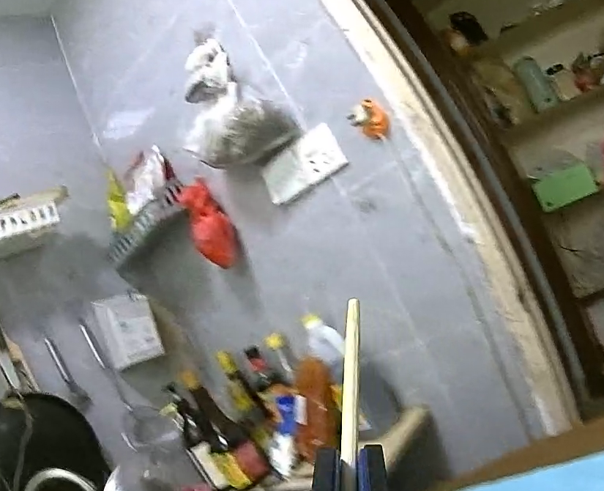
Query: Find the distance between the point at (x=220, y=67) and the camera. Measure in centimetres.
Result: 80.5 cm
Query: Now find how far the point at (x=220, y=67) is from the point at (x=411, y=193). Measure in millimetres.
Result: 428 mm
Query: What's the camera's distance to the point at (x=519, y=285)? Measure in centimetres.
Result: 68.7 cm
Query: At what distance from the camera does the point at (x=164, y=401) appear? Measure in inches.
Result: 38.9 in
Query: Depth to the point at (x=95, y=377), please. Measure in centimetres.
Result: 90.3 cm
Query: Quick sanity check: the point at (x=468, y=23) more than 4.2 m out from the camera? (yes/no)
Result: No
